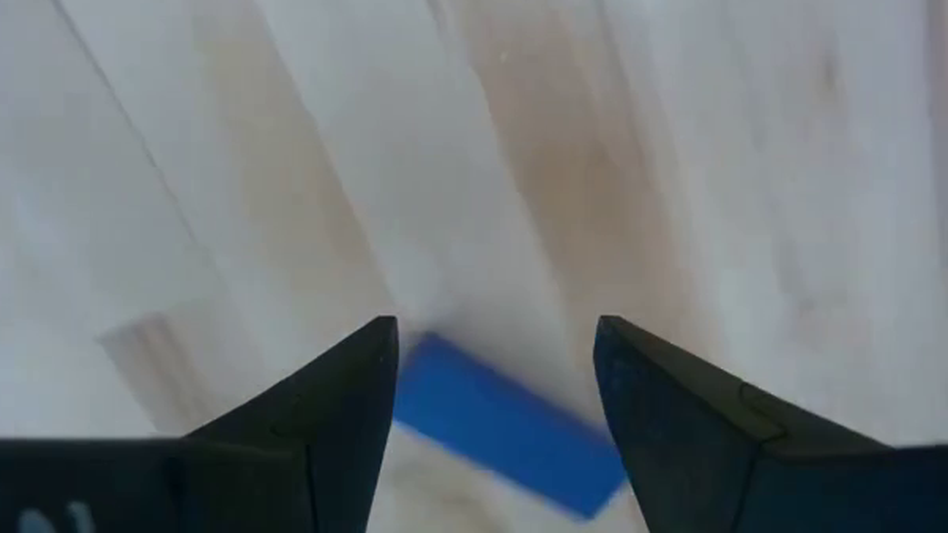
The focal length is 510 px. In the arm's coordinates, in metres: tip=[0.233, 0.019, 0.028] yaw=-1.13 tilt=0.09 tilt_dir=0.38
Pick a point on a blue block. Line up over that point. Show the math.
Blue block: pixel (508, 429)
Going straight down, the gripper lands at: (485, 277)
Offset right in the image: about 0.008 m
Offset up in the image: about -0.049 m
Image right, in the arm's axes = (cos(yaw), sin(yaw)) = (cos(-1.13), sin(-1.13)) = (0.427, -0.904)
Image up, in the arm's axes = (-sin(yaw), cos(yaw)) = (0.904, 0.427)
Move = offset right * image right + offset up * image up = 0.008 * (0.427, -0.904) + (-0.049) * (0.904, 0.427) = (-0.041, -0.028) m
New position = tip + move = (0.233, 0.019) + (-0.041, -0.028) = (0.192, -0.009) m
Length of the move = sqrt((-0.041)^2 + (-0.028)^2) = 0.050 m
Lined up before moving (within 0.02 m)? 0.050 >= 0.02, so no
